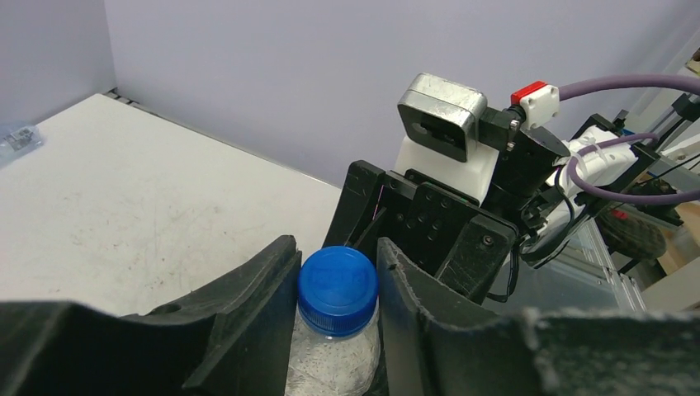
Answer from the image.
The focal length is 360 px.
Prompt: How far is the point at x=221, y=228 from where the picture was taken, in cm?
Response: 62.1 cm

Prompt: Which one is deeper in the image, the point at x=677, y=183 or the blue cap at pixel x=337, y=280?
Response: the point at x=677, y=183

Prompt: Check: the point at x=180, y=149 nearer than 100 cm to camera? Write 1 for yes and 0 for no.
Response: 1

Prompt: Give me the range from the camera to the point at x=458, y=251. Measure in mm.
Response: 191 mm

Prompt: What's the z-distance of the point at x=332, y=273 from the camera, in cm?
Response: 12.8 cm

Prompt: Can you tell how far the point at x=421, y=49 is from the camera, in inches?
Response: 24.6 in

